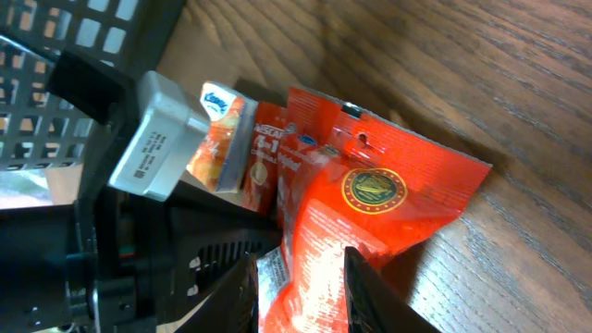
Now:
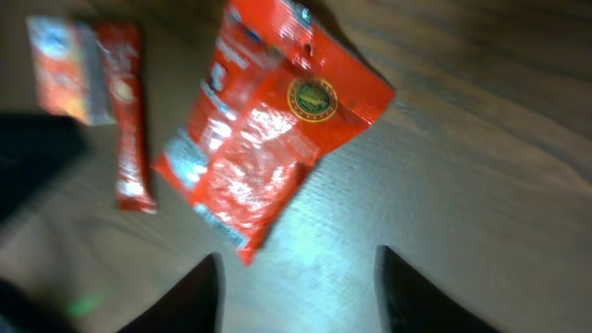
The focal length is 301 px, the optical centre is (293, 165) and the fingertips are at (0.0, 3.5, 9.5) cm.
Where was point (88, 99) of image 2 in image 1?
[220, 167]
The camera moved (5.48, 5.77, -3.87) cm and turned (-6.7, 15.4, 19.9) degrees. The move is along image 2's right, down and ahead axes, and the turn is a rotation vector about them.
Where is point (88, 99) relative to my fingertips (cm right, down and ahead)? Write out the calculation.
Match in image 1: (220, 167)
Lens distortion: small
Without the rotation = (220, 167) rotated by (6.7, -15.4, -19.9) degrees = (127, 173)
Parallax in y = 173 - 99 = 74 px
Pixels from centre = 173 - 165 = 8 px
Depth = (focal length * move down - pixels from centre * move ahead) / parallax = (301 * 5.77 - 8 * (-3.87)) / 74 = (1736.77 - (-30.96)) / 74 = 1767.73 / 74 = 23.9 cm
Right of the camera ~ -16.5 cm
Down from the camera ~ -5.3 cm
Offset = (right, down, depth) - fingertips = (-16.5, -5.3, 23.9) - (0.0, 3.5, 9.5) = (-16.5, -8.8, 14.4) cm
Between the fingers? no
